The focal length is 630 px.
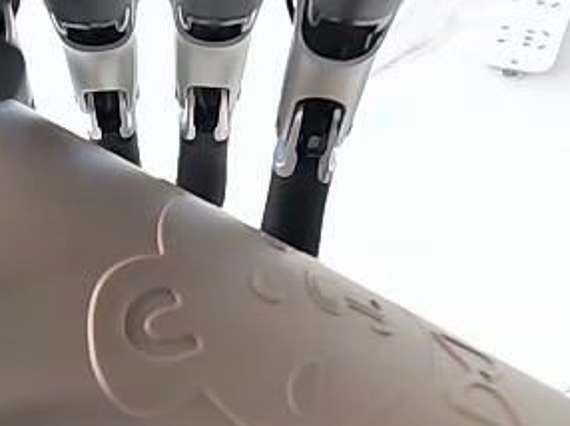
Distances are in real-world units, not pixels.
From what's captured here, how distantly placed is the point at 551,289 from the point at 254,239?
71.9 cm

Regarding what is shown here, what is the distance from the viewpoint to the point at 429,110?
0.754 m

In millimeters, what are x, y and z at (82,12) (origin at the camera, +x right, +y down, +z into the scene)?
(-38, -38, 116)

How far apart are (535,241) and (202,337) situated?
721 millimetres

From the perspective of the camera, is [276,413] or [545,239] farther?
[545,239]

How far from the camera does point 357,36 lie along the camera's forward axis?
0.126 metres

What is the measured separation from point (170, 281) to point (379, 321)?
1.45 inches

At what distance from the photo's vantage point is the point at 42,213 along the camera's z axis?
8.6 centimetres

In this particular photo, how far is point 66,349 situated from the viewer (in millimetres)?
77

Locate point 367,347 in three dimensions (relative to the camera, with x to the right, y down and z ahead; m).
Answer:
(0.012, 0.020, 0.098)

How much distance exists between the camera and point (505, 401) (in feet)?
0.339

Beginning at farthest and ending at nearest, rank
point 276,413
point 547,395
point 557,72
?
point 557,72 → point 547,395 → point 276,413

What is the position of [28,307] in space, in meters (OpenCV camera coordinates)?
(-0.034, 0.013, 0.078)

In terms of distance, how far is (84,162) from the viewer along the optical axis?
96 mm

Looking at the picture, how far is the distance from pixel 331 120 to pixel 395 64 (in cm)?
63.7

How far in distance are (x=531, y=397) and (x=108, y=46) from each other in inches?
4.18

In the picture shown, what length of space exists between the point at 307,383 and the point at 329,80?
7.0 centimetres

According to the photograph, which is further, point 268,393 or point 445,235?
point 445,235

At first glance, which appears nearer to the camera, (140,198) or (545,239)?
(140,198)

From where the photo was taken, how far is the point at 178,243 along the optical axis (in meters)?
0.093

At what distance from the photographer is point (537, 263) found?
2.477 ft

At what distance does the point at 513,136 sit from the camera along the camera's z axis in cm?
73.8

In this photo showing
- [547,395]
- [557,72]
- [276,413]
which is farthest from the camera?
[557,72]
